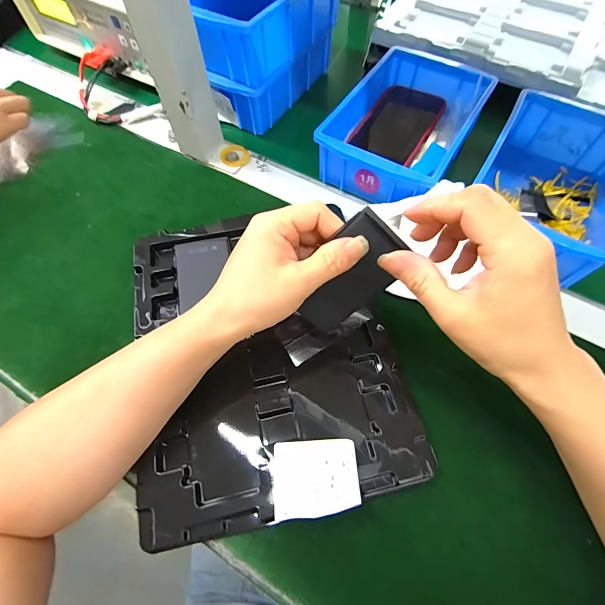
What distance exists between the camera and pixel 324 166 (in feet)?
1.274

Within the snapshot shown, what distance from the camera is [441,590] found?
235 mm

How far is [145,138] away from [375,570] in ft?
1.686

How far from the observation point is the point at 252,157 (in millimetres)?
426

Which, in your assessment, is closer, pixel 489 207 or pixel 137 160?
pixel 489 207

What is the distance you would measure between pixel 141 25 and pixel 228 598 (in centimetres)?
60.8

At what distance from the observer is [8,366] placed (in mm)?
303

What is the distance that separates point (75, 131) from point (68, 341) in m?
0.307

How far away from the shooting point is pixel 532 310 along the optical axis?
178mm

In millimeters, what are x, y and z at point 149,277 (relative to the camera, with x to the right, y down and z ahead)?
(-149, -24, 334)

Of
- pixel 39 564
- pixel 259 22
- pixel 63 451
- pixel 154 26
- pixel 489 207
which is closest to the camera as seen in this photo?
pixel 489 207

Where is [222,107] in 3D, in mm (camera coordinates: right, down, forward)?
(-101, -247, 434)

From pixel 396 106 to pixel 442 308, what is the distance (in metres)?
0.409

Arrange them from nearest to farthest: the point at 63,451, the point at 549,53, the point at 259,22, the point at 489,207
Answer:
the point at 489,207, the point at 63,451, the point at 259,22, the point at 549,53

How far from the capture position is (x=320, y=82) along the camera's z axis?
0.509 m

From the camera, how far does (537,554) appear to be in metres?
0.237

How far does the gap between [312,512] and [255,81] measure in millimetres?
420

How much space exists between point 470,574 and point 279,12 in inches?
20.44

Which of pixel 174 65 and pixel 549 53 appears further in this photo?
pixel 549 53

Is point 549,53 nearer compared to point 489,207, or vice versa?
point 489,207

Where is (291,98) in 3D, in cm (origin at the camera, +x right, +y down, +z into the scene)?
(-1.5, -27.5, 46.3)

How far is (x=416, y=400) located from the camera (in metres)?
0.288

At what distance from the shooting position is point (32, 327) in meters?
0.324
